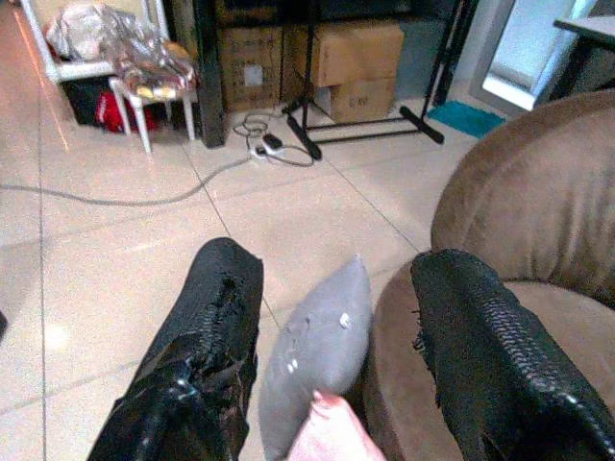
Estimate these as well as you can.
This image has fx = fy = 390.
### Where in the image can you see a grey pillow?
(316, 355)

### Where along the depth axis is the surface at (388, 410), counting from the camera? Give it in centimetres.
Its depth is about 55.4 cm.

